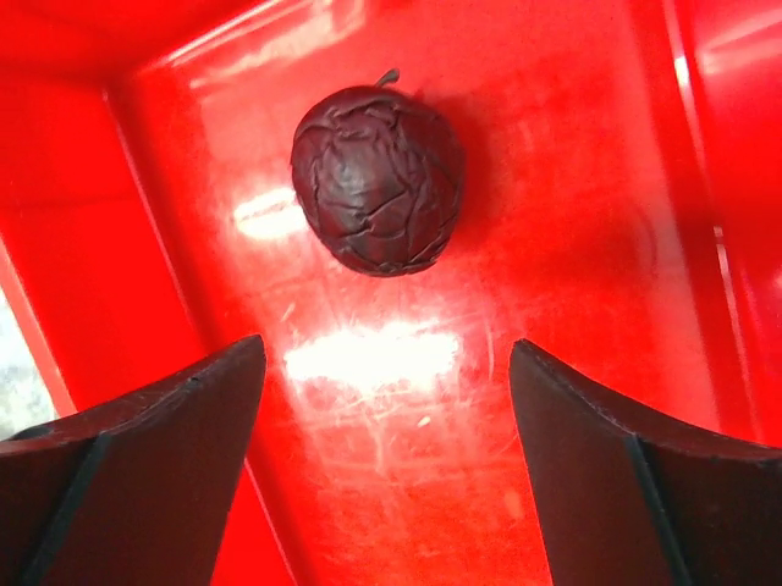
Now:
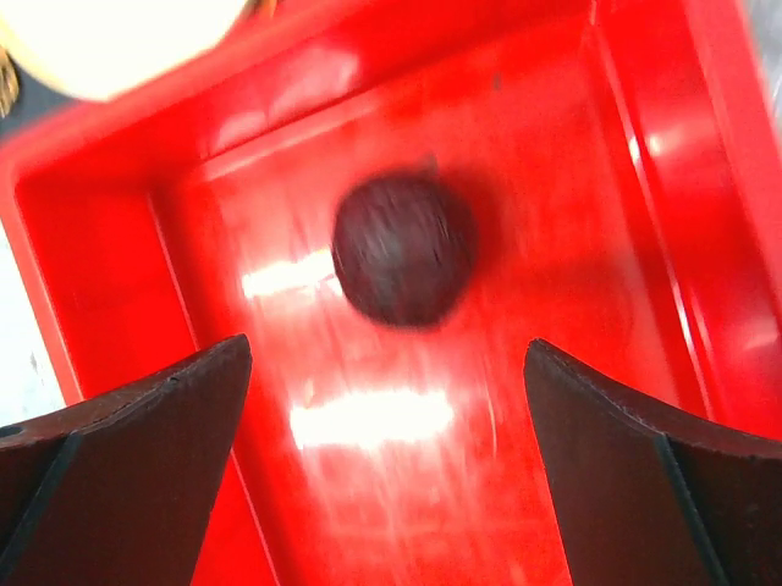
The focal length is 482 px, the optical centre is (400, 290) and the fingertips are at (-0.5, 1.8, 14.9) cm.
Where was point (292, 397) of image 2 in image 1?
[275, 324]
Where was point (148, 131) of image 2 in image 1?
out of view
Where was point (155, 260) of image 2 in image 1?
[116, 165]
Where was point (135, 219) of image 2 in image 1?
[89, 113]
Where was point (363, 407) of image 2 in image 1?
[350, 335]
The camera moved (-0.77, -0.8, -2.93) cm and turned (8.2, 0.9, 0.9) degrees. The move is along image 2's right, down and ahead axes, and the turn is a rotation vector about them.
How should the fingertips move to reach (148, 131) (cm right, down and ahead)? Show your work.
In image 1: out of view, so can't triangulate
Depth by eye ≈ 20.1 cm
Right of the camera = (x - centre x) · depth / focal length = (148 - 400) · 20.1 / 482 = -10.5 cm
Down from the camera = (y - centre y) · depth / focal length = (131 - 290) · 20.1 / 482 = -6.6 cm
From the fingertips = (right, down, depth) - fingertips = (-10.5, -6.6, 20.1) - (-0.5, 1.8, 14.9) = (-10.0, -8.4, 5.2) cm
Between the fingers? no
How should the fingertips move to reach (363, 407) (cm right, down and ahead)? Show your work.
In image 1: (350, 335)
Lens distortion: small
With the camera's turn undone = (350, 335) rotated by (-8.2, -0.9, -0.9) degrees = (342, 407)
Parallax in x = 342 - 363 = -21 px
Pixels from centre = 342 - 400 = -58 px
Depth = (focal length · move right - pixels from centre · move ahead) / parallax = (482 · (-0.77) - (-58) · (-2.93)) / (-21) = (-371.14 - 169.94) / (-21) = -541.08 / (-21) = 25.8 cm
Right of the camera = (x - centre x) · depth / focal length = (363 - 400) · 25.8 / 482 = -2.0 cm
Down from the camera = (y - centre y) · depth / focal length = (407 - 290) · 25.8 / 482 = 6.3 cm
From the fingertips = (right, down, depth) - fingertips = (-2.0, 6.3, 25.8) - (-0.5, 1.8, 14.9) = (-1.5, 4.5, 10.9) cm
Between the fingers? no
